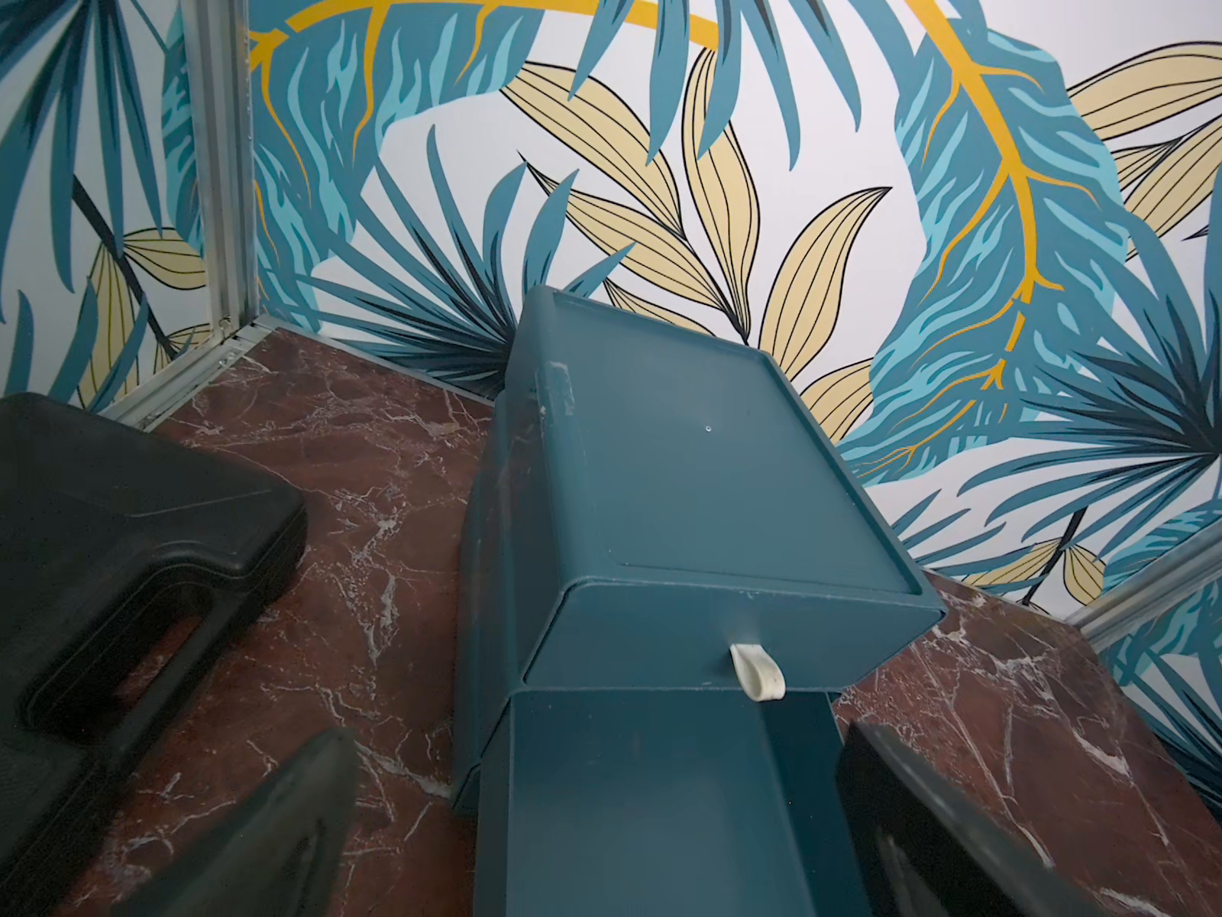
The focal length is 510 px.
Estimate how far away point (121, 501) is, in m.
0.294
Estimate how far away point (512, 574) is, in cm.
24.2
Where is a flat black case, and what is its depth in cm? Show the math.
Location: (24, 557)
Endpoints: (87, 413), (87, 841)
Size in the image = 841 − 413 = 428 px
Real size ≈ 22.7 cm
Depth = focal length × real size / size in the image = 510 × 22.7 / 428 = 27.0 cm
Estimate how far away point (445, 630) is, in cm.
38.3
